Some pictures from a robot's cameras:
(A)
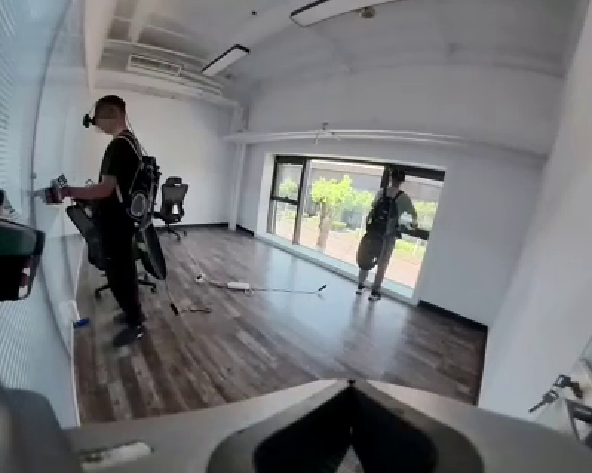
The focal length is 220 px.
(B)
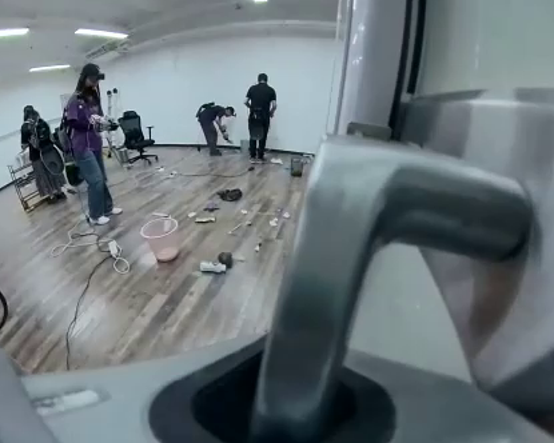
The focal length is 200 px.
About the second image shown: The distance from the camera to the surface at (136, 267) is 1.28 m.
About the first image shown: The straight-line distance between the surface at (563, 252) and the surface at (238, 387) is 1.96 m.
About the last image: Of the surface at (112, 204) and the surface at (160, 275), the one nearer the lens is the surface at (160, 275).
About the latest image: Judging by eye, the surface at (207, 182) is 2.71 m from the camera.
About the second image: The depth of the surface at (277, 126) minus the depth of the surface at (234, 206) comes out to 1.83 m.
